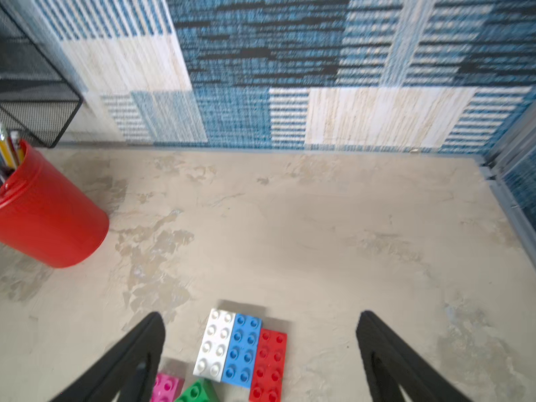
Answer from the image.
planar TCP move to the white brick at (x=215, y=345):
5 cm left, 17 cm down
the white brick at (x=215, y=345) depth from viewpoint:
26 cm
